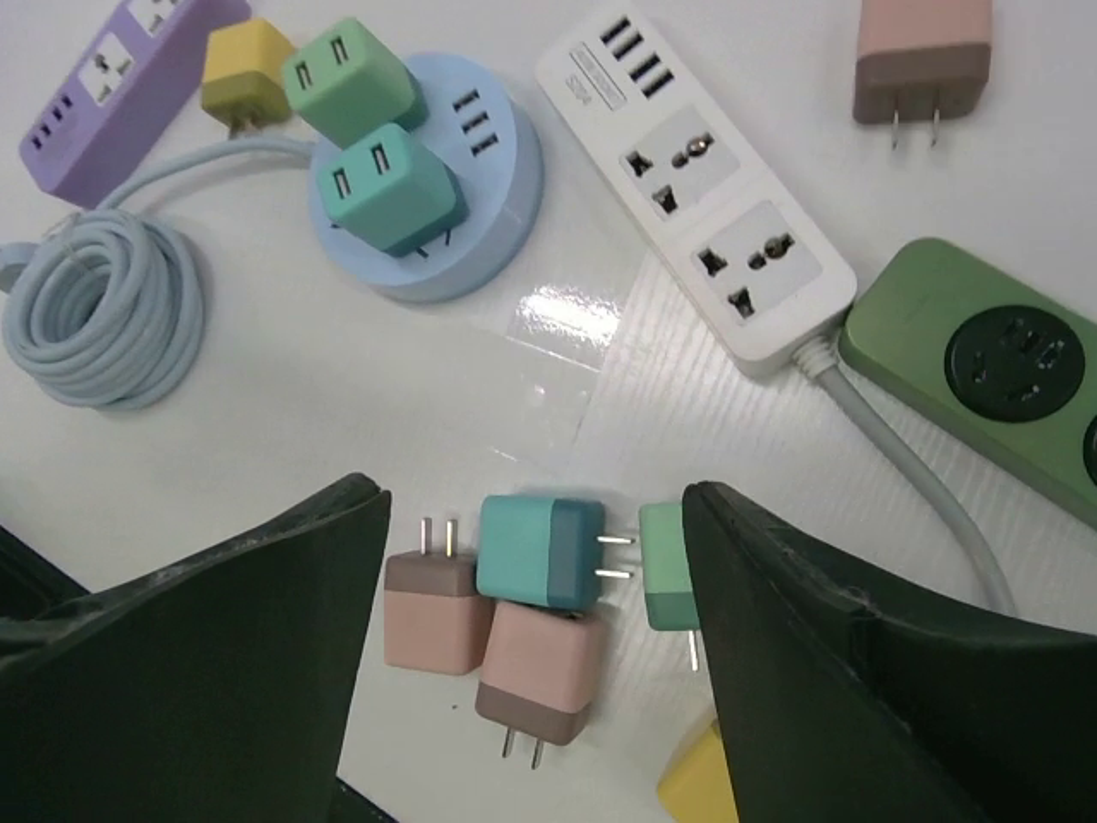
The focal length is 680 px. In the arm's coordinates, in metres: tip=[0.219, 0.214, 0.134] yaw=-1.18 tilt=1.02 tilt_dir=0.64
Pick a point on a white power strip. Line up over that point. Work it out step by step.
White power strip: at (751, 261)
Spot straight below the gripper: (655, 483)
Gap right in the image ≈ 0.040 m
Gap up in the image ≈ 0.079 m
Image right, in the arm's axes = (cos(yaw), sin(yaw)) = (cos(-1.18), sin(-1.18)) = (0.381, -0.925)
Image up, in the arm's axes = (-sin(yaw), cos(yaw)) = (0.925, 0.381)
Move = gap right × image right + gap up × image up = 0.040 × (0.381, -0.925) + 0.079 × (0.925, 0.381) = (0.088, -0.007) m
New position = tip + move = (0.219, 0.214) + (0.088, -0.007) = (0.307, 0.207) m
Distance to move = √(0.088² + (-0.007)²) = 0.088 m
Already lined up (within 0.02 m)? 0.088 ≥ 0.02, so no
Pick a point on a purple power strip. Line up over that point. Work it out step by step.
Purple power strip: at (127, 86)
Spot straight below the gripper: (655, 483)
Gap right in the image ≈ -0.284 m
Gap up in the image ≈ 0.213 m
Image right, in the arm's axes = (cos(yaw), sin(yaw)) = (cos(-1.18), sin(-1.18)) = (0.381, -0.925)
Image up, in the arm's axes = (-sin(yaw), cos(yaw)) = (0.925, 0.381)
Move = gap right × image right + gap up × image up = -0.284 × (0.381, -0.925) + 0.213 × (0.925, 0.381) = (0.089, 0.344) m
New position = tip + move = (0.219, 0.214) + (0.089, 0.344) = (0.308, 0.558) m
Distance to move = √(0.089² + 0.344²) = 0.355 m
Already lined up (within 0.02 m)? 0.355 ≥ 0.02, so no
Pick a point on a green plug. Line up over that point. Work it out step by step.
Green plug: at (389, 192)
Spot straight below the gripper: (655, 483)
Gap right in the image ≈ -0.081 m
Gap up in the image ≈ 0.105 m
Image right, in the arm's axes = (cos(yaw), sin(yaw)) = (cos(-1.18), sin(-1.18)) = (0.381, -0.925)
Image up, in the arm's axes = (-sin(yaw), cos(yaw)) = (0.925, 0.381)
Move = gap right × image right + gap up × image up = -0.081 × (0.381, -0.925) + 0.105 × (0.925, 0.381) = (0.066, 0.115) m
New position = tip + move = (0.219, 0.214) + (0.066, 0.115) = (0.285, 0.329) m
Distance to move = √(0.066² + 0.115²) = 0.133 m
Already lined up (within 0.02 m)? 0.133 ≥ 0.02, so no
